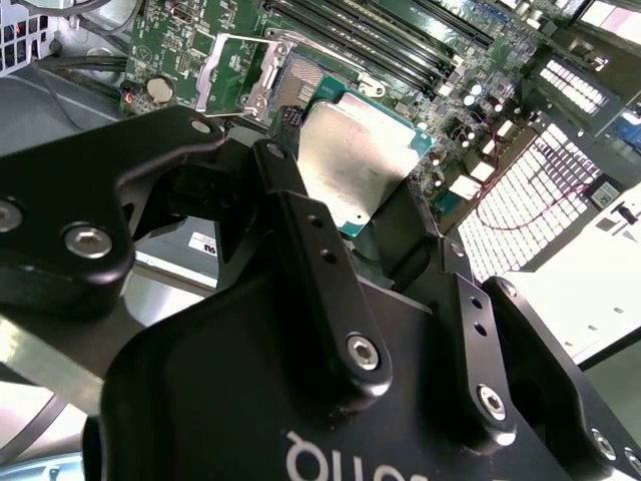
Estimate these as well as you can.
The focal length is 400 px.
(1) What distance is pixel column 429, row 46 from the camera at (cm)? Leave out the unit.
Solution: 29.4
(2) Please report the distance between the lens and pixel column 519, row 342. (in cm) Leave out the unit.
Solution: 11.1
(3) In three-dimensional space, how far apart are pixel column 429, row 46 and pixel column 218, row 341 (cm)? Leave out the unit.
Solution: 29.5
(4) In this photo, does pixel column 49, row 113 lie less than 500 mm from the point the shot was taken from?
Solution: Yes
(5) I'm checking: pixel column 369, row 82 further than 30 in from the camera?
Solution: No
